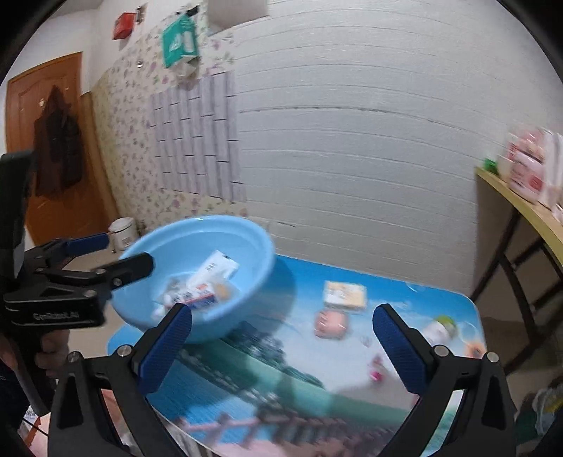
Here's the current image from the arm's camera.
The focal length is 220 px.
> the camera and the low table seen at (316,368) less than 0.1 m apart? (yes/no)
no
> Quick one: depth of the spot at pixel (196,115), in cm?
That's 80.8 cm.
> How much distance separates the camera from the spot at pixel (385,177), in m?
The depth is 0.646 m.
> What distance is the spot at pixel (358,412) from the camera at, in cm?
About 17.6 cm from the camera.
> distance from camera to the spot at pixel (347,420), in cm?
Its depth is about 16.9 cm.
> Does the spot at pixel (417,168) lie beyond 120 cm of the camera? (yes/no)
no
